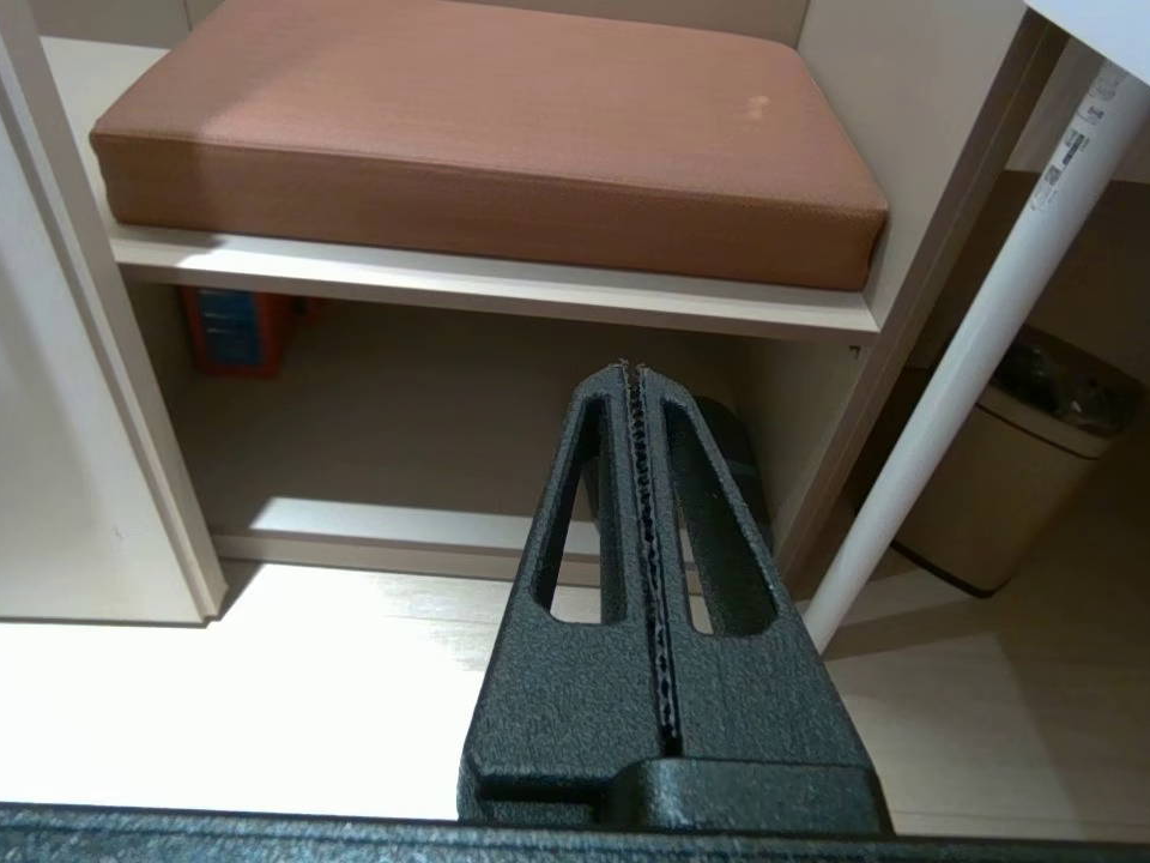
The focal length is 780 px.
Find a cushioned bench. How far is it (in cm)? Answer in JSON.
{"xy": [490, 133], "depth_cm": 67.2}
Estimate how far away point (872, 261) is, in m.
0.690
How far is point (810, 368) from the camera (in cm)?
81.9
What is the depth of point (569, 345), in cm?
117.6
